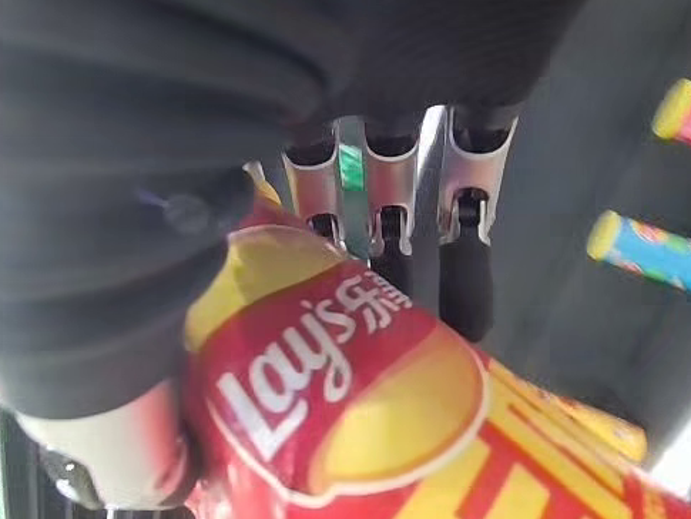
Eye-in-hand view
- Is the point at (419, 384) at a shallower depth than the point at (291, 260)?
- yep
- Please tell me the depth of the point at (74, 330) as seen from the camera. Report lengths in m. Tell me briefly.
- Around 0.065 meters.
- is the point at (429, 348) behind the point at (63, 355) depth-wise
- yep
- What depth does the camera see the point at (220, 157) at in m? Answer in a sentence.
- It's 0.066 meters away.
